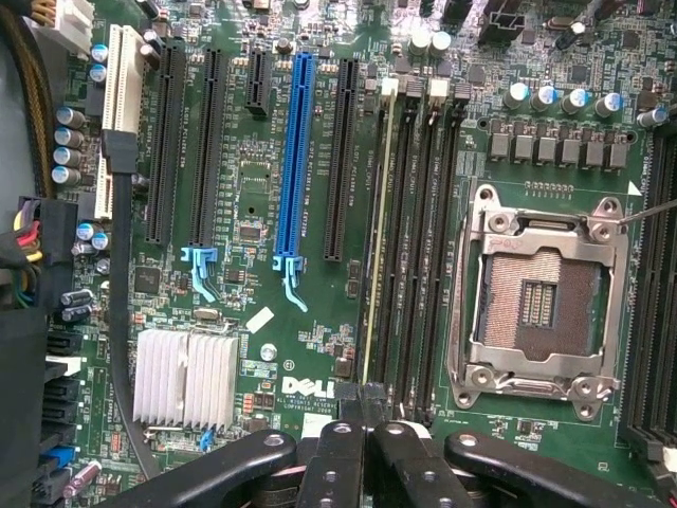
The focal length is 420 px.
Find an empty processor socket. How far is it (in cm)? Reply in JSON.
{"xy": [540, 302], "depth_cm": 18.8}
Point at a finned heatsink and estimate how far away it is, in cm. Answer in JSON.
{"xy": [185, 377], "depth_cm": 19.0}
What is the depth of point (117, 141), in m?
0.176
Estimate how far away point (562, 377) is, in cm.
18.6
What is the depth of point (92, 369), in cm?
20.1
